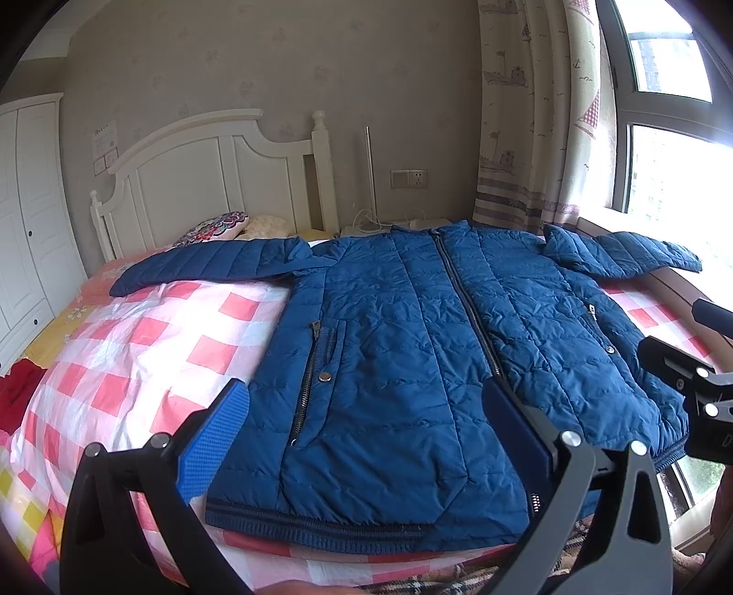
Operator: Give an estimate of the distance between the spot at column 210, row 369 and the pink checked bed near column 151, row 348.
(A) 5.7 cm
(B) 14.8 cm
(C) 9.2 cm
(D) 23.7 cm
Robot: (C)
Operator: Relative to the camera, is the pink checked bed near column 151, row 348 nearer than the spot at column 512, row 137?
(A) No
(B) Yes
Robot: (B)
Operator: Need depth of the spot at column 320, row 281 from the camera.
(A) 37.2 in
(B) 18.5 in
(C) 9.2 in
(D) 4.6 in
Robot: (B)
